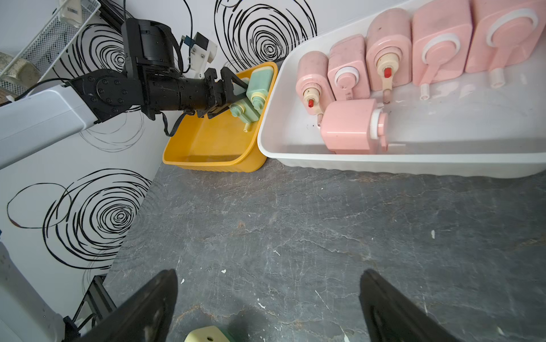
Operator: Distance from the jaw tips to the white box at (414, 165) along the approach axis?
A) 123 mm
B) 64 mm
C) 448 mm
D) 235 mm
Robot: A) 123 mm
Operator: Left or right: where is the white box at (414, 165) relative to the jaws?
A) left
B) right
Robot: B) right
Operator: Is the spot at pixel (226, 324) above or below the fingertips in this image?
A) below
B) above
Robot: A) below
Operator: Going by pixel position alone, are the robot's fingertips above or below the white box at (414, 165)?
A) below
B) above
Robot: A) below
